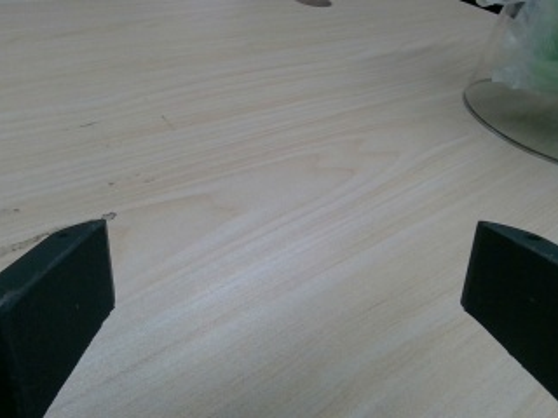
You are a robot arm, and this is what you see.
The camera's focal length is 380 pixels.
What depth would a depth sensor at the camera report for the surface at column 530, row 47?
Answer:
Measured from the camera, the surface at column 530, row 47 is 27.7cm away.
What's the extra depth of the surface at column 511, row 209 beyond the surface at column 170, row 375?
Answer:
The depth offset of the surface at column 511, row 209 relative to the surface at column 170, row 375 is 9.9cm.
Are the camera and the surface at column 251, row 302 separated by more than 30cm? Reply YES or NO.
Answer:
NO
